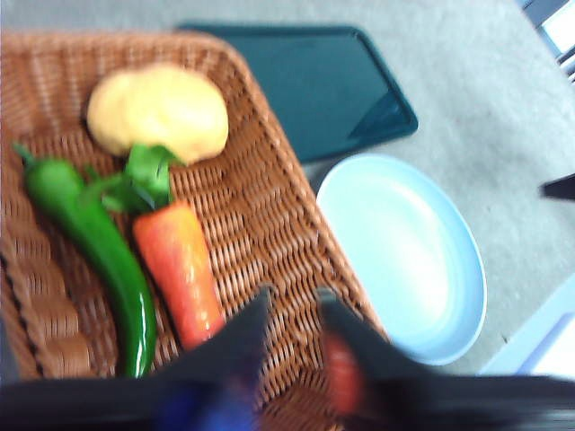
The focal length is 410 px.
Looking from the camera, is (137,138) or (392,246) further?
(392,246)

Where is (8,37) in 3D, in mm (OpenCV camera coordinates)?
(-171, -107, 243)

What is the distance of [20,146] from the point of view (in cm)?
24.8

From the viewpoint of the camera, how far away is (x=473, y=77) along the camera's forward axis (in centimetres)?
63.8

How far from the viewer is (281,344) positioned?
0.098 m

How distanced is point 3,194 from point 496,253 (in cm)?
47.1

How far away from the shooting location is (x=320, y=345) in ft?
0.298

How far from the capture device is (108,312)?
0.249 meters

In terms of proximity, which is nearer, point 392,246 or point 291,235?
point 291,235

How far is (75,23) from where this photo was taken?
341mm

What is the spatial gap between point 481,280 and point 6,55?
1.434 feet

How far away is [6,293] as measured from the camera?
19.1 centimetres

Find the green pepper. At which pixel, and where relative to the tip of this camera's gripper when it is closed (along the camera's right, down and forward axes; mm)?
(93, 248), offset (-114, -8, 102)

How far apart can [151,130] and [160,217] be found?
0.057 metres

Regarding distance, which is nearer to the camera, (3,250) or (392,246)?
(3,250)

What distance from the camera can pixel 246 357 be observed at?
8.5cm

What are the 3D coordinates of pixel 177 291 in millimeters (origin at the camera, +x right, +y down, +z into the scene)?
(-71, 46, 250)

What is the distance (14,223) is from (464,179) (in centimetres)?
46.9
